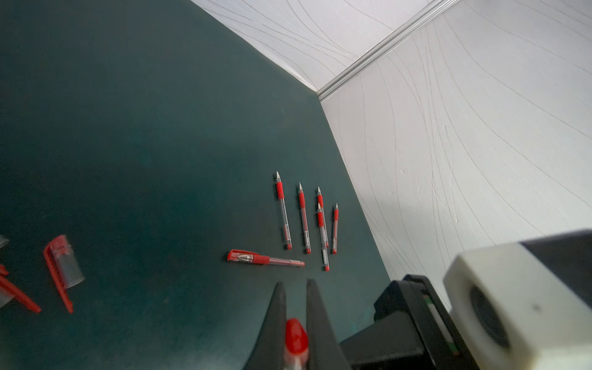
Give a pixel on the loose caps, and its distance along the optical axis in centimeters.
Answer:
(62,272), 14.9 centimeters

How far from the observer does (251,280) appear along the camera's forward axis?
270 mm

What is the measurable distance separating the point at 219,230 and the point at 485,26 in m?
0.83

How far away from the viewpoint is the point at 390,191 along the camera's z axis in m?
0.69

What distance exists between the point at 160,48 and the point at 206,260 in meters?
0.29

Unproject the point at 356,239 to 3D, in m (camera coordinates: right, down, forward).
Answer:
(0.172, 0.154, 0.562)

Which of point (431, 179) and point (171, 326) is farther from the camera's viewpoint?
point (431, 179)

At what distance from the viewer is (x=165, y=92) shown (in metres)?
0.28

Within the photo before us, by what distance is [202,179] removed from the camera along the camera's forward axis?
27.0 centimetres

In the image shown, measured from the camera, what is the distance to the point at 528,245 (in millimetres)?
82

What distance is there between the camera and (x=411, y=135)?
26.21 inches

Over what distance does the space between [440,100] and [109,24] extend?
766 mm

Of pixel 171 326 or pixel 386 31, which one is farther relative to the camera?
pixel 386 31

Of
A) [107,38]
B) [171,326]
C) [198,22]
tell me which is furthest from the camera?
[198,22]

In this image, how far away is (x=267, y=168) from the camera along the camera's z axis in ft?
1.26

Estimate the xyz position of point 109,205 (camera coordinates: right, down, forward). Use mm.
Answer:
(-165, 22, 186)

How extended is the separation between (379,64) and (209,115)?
0.67 metres

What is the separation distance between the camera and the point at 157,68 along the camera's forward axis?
11.06 inches
